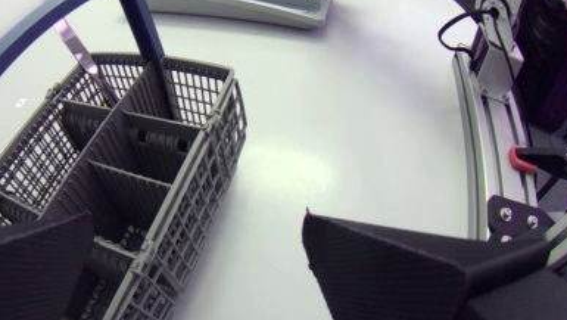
I'm trying to figure out if the surface at (395, 130) or the surface at (399, 226) is closer to the camera. Which?
surface at (399, 226)
Check: the surface at (282, 213) nearer than 50 centimeters to camera?
Yes.
Is the surface at (195, 292) in front of the surface at (377, 83), as seen from the camera?
Yes.
Can you tell me whether the surface at (142, 131) or the surface at (438, 136) is closer to the camera?
surface at (142, 131)
